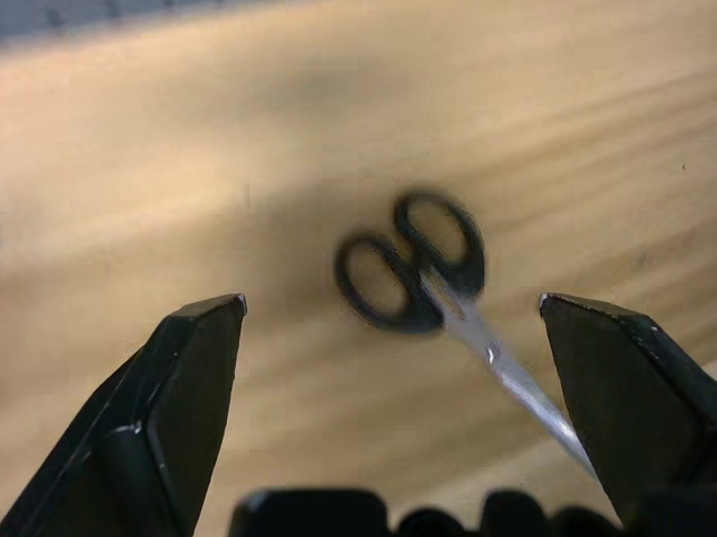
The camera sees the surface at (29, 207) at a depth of 18.2 centimetres.
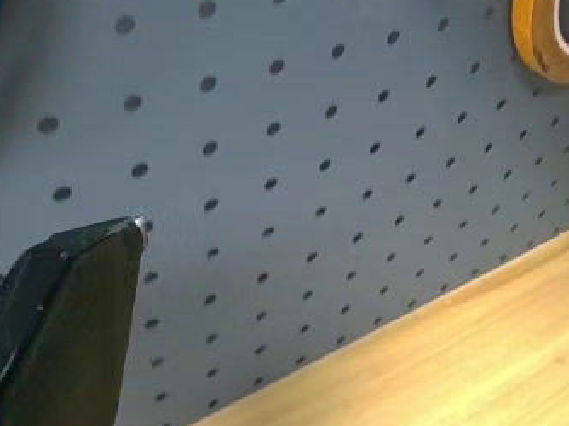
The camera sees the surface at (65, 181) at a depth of 19.9 centimetres.
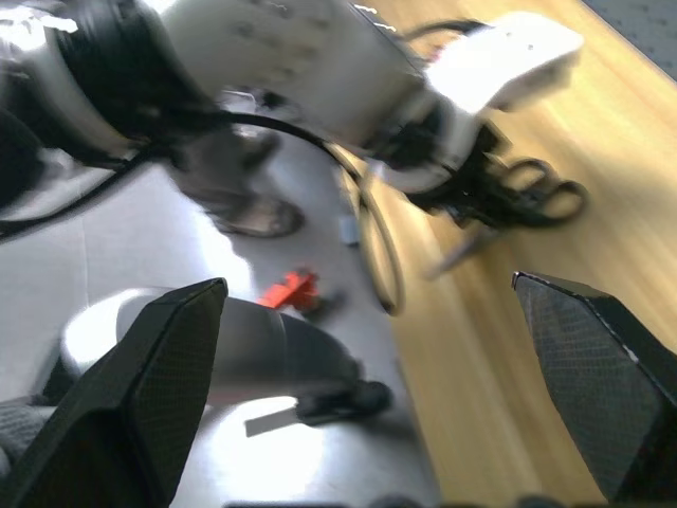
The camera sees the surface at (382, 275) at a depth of 31.5 centimetres.
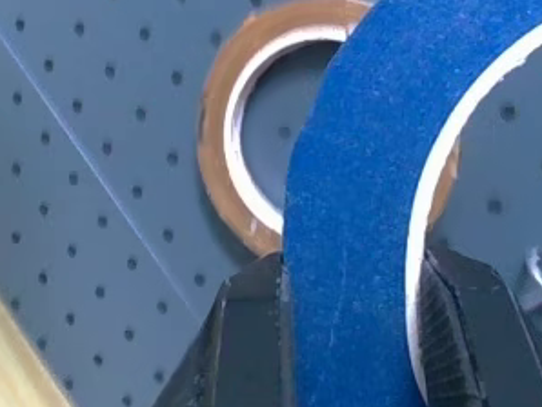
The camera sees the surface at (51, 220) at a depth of 33.7 centimetres.
